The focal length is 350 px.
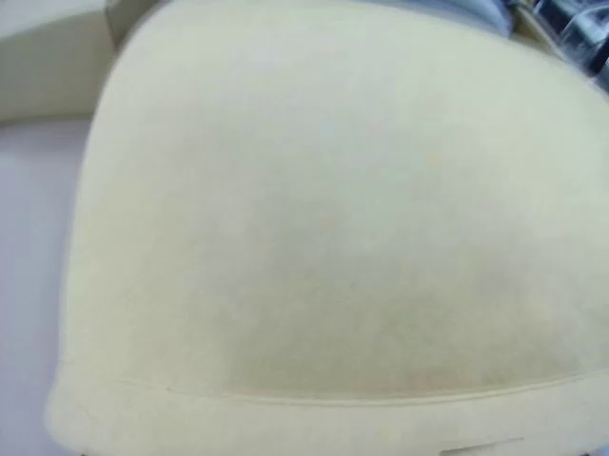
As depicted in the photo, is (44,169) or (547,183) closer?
(547,183)

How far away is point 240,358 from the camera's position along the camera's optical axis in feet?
0.27

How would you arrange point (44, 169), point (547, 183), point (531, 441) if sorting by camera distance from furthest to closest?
point (44, 169) → point (547, 183) → point (531, 441)

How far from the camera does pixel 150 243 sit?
0.09 m

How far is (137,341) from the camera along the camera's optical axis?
8.4cm

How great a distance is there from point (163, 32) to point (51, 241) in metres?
0.14

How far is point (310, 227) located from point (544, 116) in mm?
125

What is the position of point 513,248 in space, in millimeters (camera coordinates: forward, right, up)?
(95, 66, -5)

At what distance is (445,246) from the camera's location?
9.5cm

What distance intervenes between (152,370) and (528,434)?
4.25 inches

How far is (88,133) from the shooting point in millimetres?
214

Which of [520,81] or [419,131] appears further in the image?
[520,81]

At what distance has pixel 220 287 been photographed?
0.288ft

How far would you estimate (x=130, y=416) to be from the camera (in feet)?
0.24

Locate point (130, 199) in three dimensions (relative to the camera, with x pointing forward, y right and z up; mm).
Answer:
(98, -54, 11)

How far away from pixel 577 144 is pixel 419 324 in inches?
4.71

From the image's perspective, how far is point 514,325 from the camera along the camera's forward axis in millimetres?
88

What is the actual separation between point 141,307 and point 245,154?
5.5cm

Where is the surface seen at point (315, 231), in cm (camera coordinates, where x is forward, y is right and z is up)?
(9.6, 0.3, 0.0)

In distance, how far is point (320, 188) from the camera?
0.10 meters

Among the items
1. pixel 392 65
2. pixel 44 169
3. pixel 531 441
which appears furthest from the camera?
pixel 44 169

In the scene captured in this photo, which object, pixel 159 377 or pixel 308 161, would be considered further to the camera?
pixel 308 161
